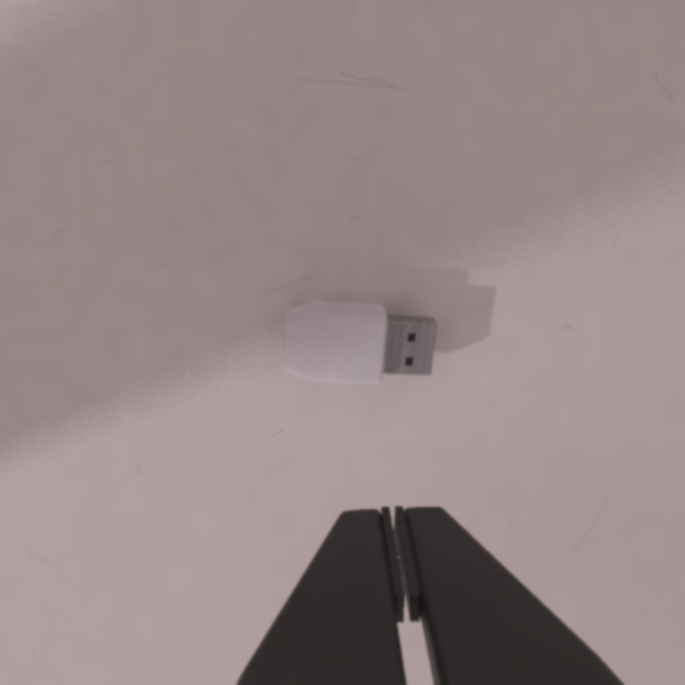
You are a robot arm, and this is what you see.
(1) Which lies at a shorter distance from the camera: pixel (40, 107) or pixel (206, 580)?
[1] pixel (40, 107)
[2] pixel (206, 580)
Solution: 1
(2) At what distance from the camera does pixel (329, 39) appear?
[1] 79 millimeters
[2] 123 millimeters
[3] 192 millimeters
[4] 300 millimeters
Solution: 2
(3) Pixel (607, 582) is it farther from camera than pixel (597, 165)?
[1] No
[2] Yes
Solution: 2
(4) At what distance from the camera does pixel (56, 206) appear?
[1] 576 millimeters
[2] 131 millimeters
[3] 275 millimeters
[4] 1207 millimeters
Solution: 2
